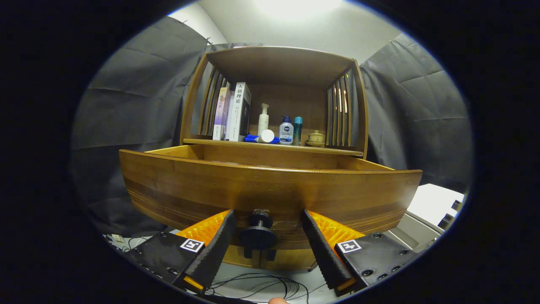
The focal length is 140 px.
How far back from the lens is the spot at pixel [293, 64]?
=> around 436 mm
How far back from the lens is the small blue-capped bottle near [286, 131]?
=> around 574 mm
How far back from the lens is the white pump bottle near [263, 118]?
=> around 571 mm
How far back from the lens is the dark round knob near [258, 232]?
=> around 107 mm
